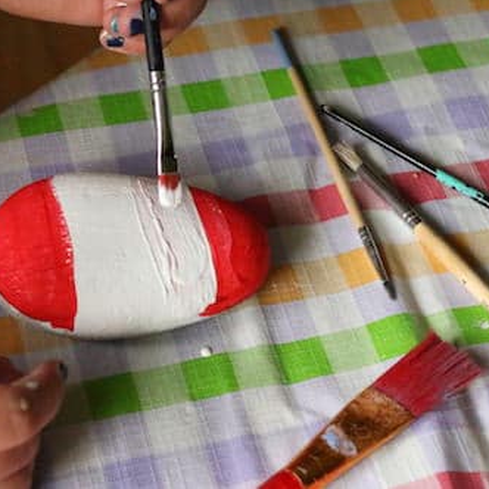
the wooden paintbrush near [335, 162] depth: 59.0 cm.
